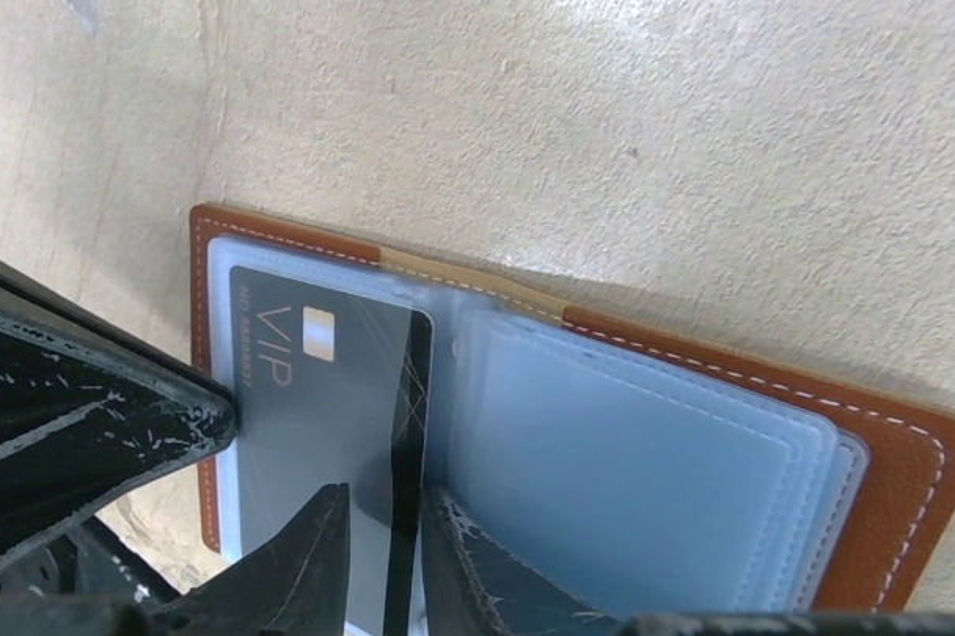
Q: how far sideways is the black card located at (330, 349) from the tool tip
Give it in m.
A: left 0.011 m
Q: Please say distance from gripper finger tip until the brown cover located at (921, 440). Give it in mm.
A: about 95 mm
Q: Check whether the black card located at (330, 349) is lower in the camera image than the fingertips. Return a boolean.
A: false
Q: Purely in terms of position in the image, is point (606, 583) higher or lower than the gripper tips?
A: lower
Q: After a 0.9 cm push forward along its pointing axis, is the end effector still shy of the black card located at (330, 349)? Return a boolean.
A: true
